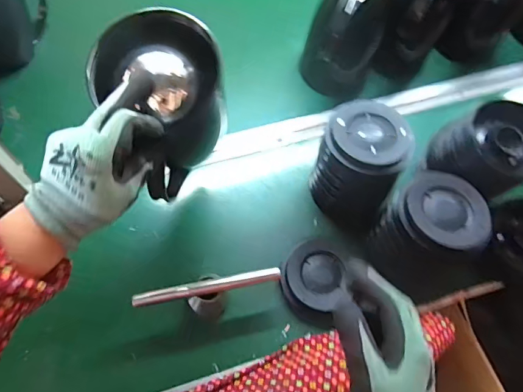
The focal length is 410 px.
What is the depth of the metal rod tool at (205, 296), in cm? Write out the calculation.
Opposite edges: (131, 302), (280, 279)
Real size across the line of sight ~ 20.5 cm
Size in pixels = sqrt((280 - 131)**2 + (302 - 279)**2) = 151 px
Distance from the camera = focal length * real size / size in pixels = 410 * 20.5 / 151 = 55.7 cm
